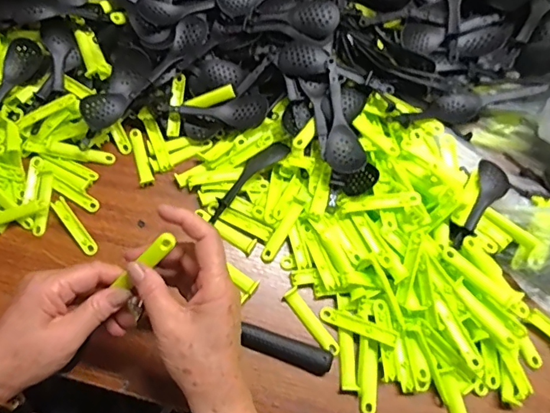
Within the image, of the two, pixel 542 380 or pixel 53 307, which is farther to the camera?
pixel 542 380

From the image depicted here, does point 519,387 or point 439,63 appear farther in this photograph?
point 439,63

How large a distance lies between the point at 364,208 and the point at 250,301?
15.1cm

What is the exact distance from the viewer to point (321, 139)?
519 millimetres

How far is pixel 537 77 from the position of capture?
1.908ft

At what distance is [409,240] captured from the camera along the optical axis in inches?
19.04

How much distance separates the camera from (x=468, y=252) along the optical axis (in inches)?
19.30

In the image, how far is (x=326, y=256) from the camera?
1.621ft

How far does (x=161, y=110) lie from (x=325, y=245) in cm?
24.3

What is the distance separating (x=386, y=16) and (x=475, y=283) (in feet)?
1.06

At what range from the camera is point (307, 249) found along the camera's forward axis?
1.646 feet

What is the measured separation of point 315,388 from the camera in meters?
0.46

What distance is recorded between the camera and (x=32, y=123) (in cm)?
51.8

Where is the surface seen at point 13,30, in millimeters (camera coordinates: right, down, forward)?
(-316, -212, 541)

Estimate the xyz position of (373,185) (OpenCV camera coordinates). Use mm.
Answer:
(96, -21, 490)

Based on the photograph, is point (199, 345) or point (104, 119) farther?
point (104, 119)

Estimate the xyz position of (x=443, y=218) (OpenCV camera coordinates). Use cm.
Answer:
(16.5, 1.2, 49.3)

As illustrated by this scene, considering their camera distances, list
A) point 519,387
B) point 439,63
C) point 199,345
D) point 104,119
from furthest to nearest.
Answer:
point 439,63
point 104,119
point 519,387
point 199,345

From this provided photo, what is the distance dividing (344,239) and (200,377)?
0.22 m

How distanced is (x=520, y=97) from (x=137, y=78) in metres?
0.44

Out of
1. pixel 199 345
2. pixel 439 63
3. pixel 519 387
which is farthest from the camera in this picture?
pixel 439 63

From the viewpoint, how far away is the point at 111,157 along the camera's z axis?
53.0 centimetres

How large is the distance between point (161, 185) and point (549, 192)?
1.362ft
